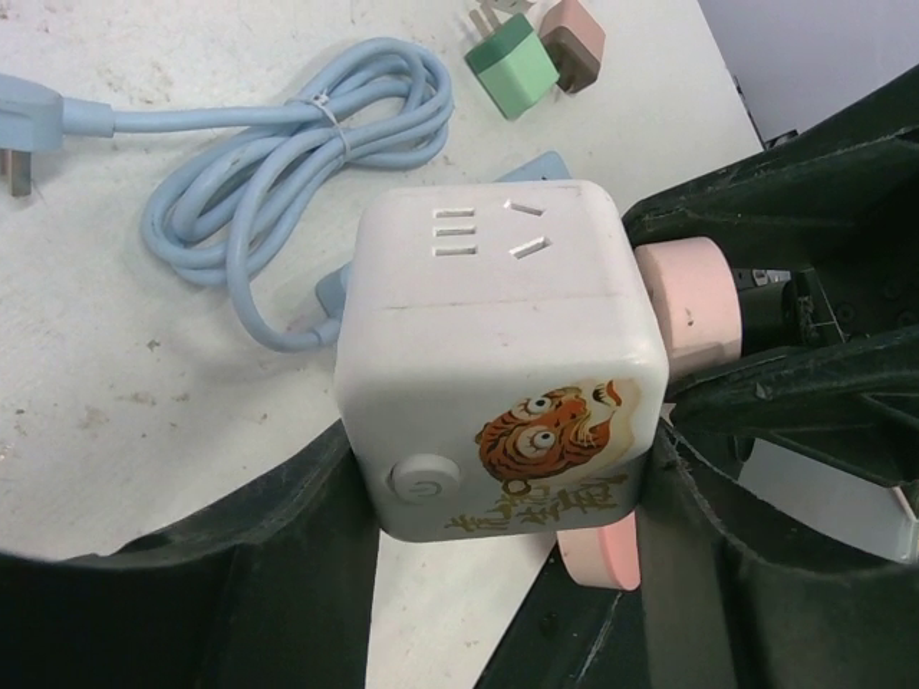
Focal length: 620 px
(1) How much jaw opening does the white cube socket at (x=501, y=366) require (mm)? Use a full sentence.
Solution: In reality, the white cube socket at (x=501, y=366) is 54mm wide.
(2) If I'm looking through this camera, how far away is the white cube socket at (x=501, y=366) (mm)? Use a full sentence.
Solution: The z-distance from the camera to the white cube socket at (x=501, y=366) is 100mm.
